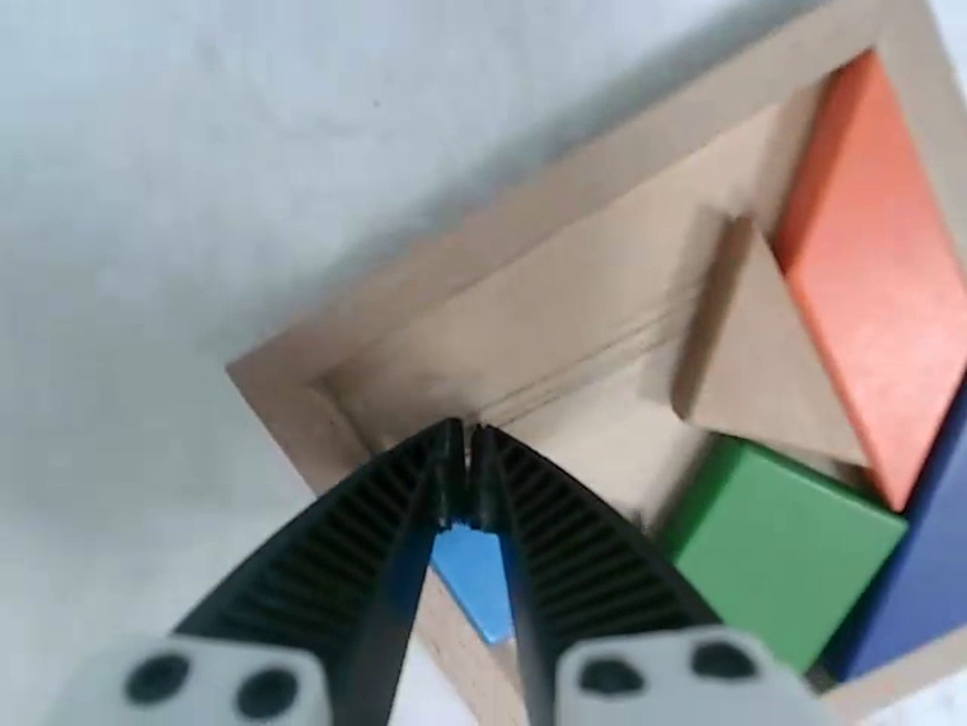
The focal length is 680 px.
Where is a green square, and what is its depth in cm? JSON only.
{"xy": [780, 548], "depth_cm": 12.0}
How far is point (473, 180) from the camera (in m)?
0.11
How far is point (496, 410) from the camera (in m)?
0.12
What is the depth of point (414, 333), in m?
0.11
